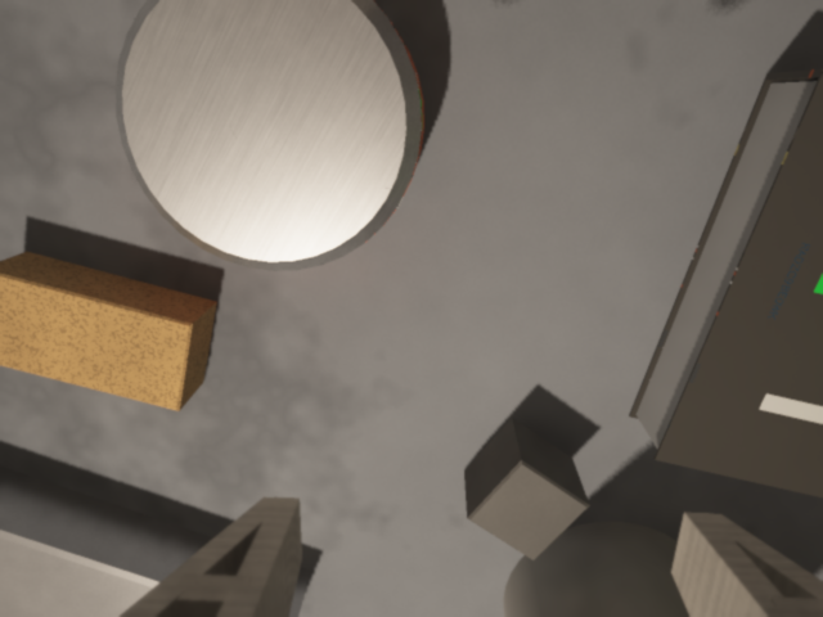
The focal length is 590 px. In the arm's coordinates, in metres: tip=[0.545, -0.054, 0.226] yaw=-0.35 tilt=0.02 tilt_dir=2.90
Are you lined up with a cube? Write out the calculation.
Cube: at (524, 490)
Going straight down, the gripper lands at: (458, 263)
Offset right in the picture ≈ 0.025 m
Offset up in the picture ≈ -0.071 m
Picture right, in the arm's axes = (cos(yaw), sin(yaw)) = (cos(-0.35), sin(-0.35)) = (0.939, -0.343)
Picture up, in the arm's axes = (-sin(yaw), cos(yaw)) = (0.343, 0.939)
Move = offset right × picture right + offset up × picture up = 0.025 × (0.939, -0.343) + (-0.071) × (0.343, 0.939) = (-0.001, -0.075) m
Target = tip + move = (0.545, -0.054) + (-0.001, -0.075) = (0.544, -0.129) m
Length of the move = √((-0.001)² + (-0.075)²) = 0.075 m
Lined up (within 0.02 m)? 0.075 ≥ 0.02, so no
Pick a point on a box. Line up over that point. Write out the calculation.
Box: at (103, 330)
Going straight down, the gripper lands at: (458, 263)
Offset right in the picture ≈ -0.117 m
Offset up in the picture ≈ -0.021 m
Picture right, in the arm's axes = (cos(yaw), sin(yaw)) = (cos(-0.35), sin(-0.35)) = (0.939, -0.343)
Picture up, in the arm's axes = (-sin(yaw), cos(yaw)) = (0.343, 0.939)
Move = offset right × picture right + offset up × picture up = -0.117 × (0.939, -0.343) + (-0.021) × (0.343, 0.939) = (-0.117, 0.020) m
Target = tip + move = (0.545, -0.054) + (-0.117, 0.020) = (0.428, -0.034) m
Length of the move = √((-0.117)² + 0.020²) = 0.119 m
Lined up before moving (within 0.02 m)? 0.119 ≥ 0.02, so no
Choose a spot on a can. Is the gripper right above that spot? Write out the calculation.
Can: at (270, 124)
Going straight down, the gripper lands at: (458, 263)
Offset right in the picture ≈ -0.055 m
Offset up in the picture ≈ 0.046 m
Picture right, in the arm's axes = (cos(yaw), sin(yaw)) = (cos(-0.35), sin(-0.35)) = (0.939, -0.343)
Picture up, in the arm's axes = (-sin(yaw), cos(yaw)) = (0.343, 0.939)
Move = offset right × picture right + offset up × picture up = -0.055 × (0.939, -0.343) + 0.046 × (0.343, 0.939) = (-0.036, 0.062) m
Target = tip + move = (0.545, -0.054) + (-0.036, 0.062) = (0.509, 0.008) m
Length of the move = √((-0.036)² + 0.062²) = 0.072 m
Lined up (within 0.02 m)? 0.072 ≥ 0.02, so no
